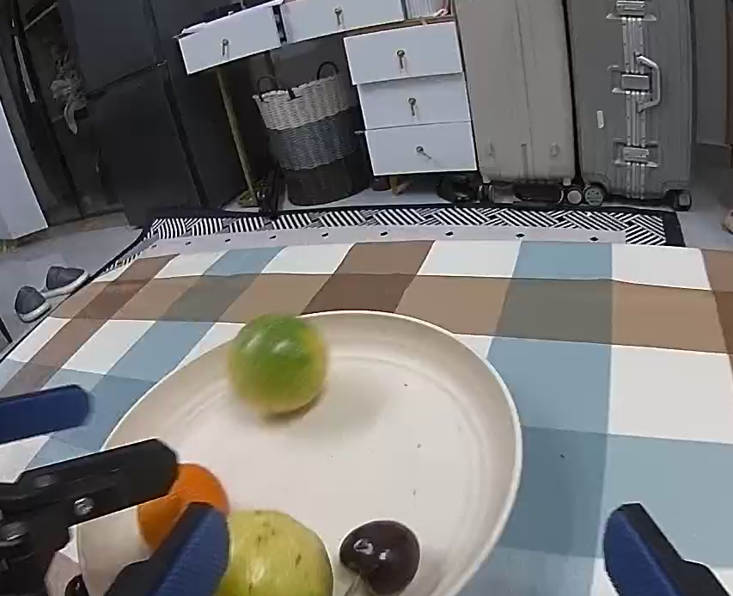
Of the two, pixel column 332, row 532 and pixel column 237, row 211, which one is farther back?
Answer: Probably pixel column 237, row 211.
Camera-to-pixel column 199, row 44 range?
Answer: Looks like 71.2 inches.
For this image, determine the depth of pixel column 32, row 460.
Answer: The camera is 12.4 inches from pixel column 32, row 460.
